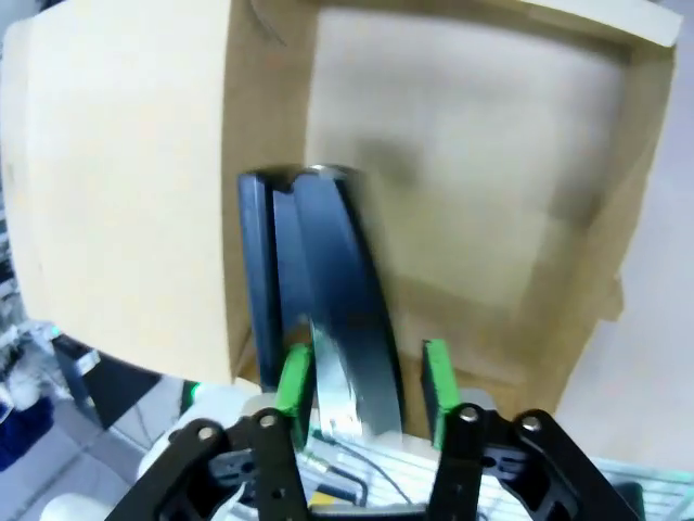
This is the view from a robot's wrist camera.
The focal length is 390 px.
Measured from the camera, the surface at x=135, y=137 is 17 centimeters away.
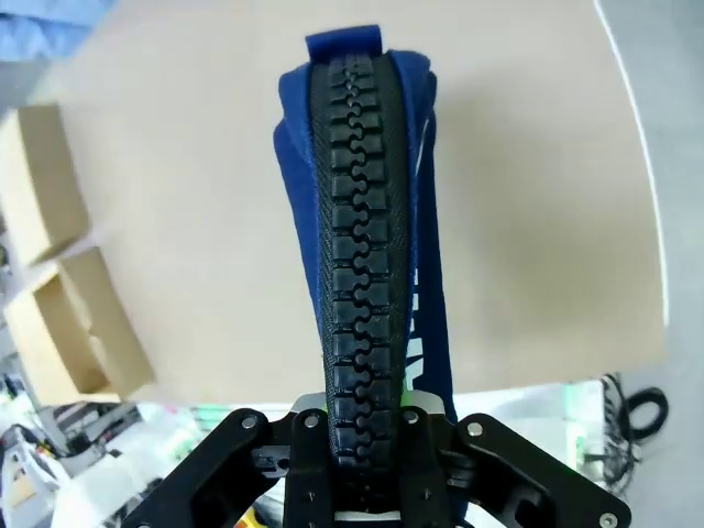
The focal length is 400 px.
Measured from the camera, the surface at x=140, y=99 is 44 centimeters away.
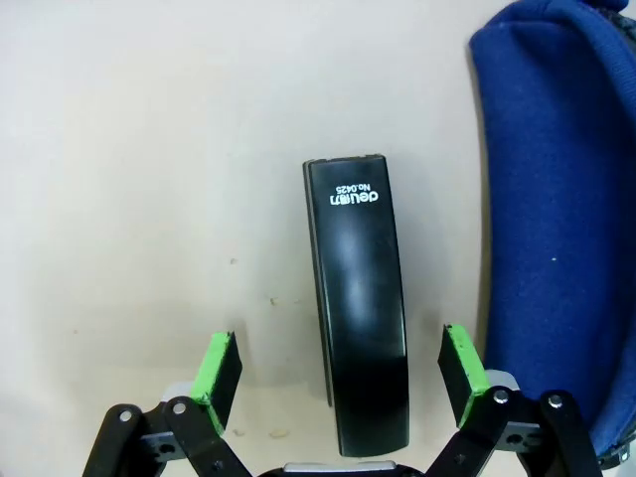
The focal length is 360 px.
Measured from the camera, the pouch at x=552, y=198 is 12 centimeters away.
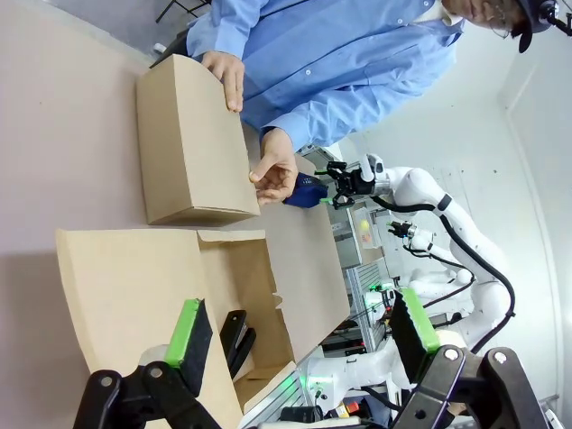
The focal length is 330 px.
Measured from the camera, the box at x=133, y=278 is 27 centimeters away.
